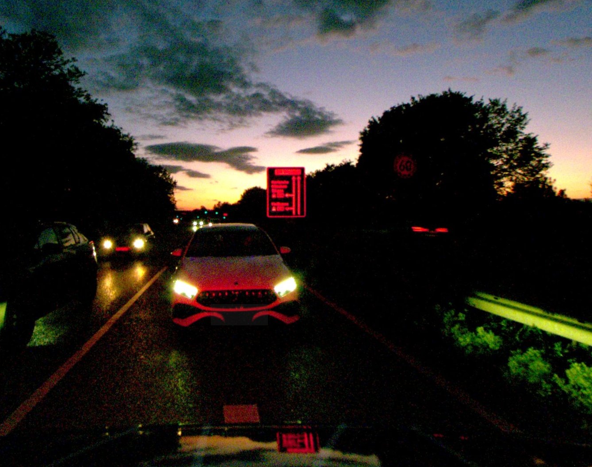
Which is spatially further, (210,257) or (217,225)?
(217,225)

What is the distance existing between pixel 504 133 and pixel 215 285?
30.9 m

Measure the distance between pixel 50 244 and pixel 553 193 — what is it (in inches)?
3032

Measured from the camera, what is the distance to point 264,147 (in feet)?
84.9

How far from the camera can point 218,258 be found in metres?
7.58

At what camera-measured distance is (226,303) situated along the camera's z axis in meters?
4.90

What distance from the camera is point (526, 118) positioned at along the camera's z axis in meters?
33.7

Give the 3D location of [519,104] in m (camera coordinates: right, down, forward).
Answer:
(15.37, -9.27, 32.72)

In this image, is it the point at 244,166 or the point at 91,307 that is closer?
the point at 91,307

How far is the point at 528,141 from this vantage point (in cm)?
3296

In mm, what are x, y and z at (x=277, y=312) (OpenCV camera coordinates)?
(-262, 978, 5092)

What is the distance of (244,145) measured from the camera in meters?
25.7

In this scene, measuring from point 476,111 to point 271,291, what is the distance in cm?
3255

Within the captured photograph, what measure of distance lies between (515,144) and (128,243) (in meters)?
28.8

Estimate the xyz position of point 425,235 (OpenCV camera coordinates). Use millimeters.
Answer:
(6782, 76, 24278)

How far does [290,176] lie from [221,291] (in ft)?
72.2

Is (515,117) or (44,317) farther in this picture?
(515,117)

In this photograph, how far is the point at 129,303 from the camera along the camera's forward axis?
7.57 meters

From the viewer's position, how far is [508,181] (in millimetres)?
32935

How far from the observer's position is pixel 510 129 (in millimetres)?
34629

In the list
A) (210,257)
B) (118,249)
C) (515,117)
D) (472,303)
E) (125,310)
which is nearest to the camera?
(472,303)

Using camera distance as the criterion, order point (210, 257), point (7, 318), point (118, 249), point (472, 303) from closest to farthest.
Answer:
point (7, 318), point (472, 303), point (210, 257), point (118, 249)

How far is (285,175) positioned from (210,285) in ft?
71.5
